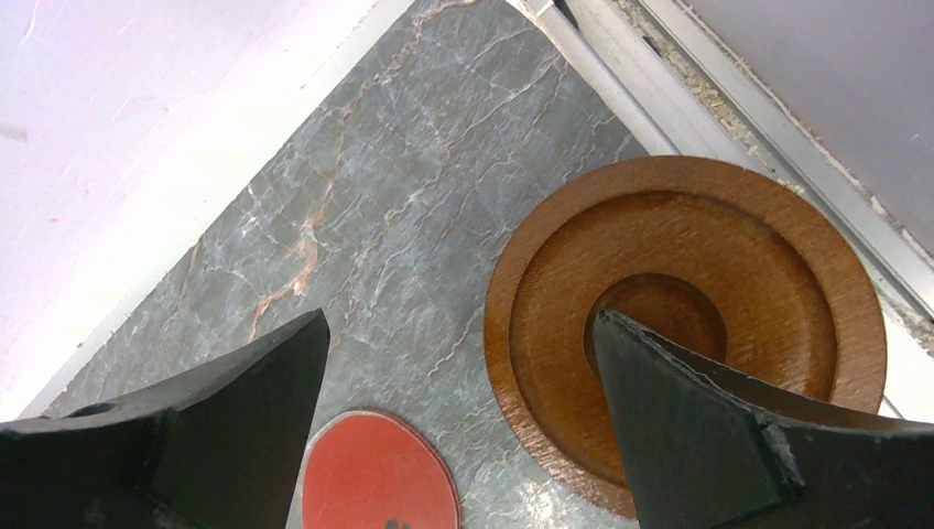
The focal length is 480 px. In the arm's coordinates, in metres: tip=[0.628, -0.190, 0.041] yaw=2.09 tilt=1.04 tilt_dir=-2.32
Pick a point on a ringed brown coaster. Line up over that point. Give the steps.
Ringed brown coaster: pixel (672, 239)
Spot straight below the gripper: (473, 318)
Offset right in the picture: about 0.062 m
Offset up in the picture: about 0.023 m
Picture right, in the arm's axes = (cos(yaw), sin(yaw)) = (cos(2.09), sin(2.09)) = (-0.496, 0.868)
Picture up, in the arm's axes = (-sin(yaw), cos(yaw)) = (-0.868, -0.496)
Move = offset right * picture right + offset up * picture up = 0.062 * (-0.496, 0.868) + 0.023 * (-0.868, -0.496) = (-0.051, 0.042) m
Target = tip + move = (0.628, -0.190) + (-0.051, 0.042) = (0.577, -0.148) m
Length of the move = sqrt((-0.051)^2 + 0.042^2) = 0.066 m
Already lined up (within 0.02 m)? 0.066 >= 0.02, so no
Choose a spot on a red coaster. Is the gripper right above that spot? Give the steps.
Red coaster: pixel (378, 476)
Spot straight below the gripper: (473, 318)
Offset right in the picture: about -0.052 m
Offset up in the picture: about -0.066 m
Picture right, in the arm's axes = (cos(yaw), sin(yaw)) = (cos(2.09), sin(2.09)) = (-0.496, 0.868)
Picture up, in the arm's axes = (-sin(yaw), cos(yaw)) = (-0.868, -0.496)
Move = offset right * picture right + offset up * picture up = -0.052 * (-0.496, 0.868) + (-0.066) * (-0.868, -0.496) = (0.083, -0.012) m
Target = tip + move = (0.628, -0.190) + (0.083, -0.012) = (0.711, -0.202) m
Length of the move = sqrt(0.083^2 + (-0.012)^2) = 0.084 m
Lined up (within 0.02 m)? 0.084 >= 0.02, so no
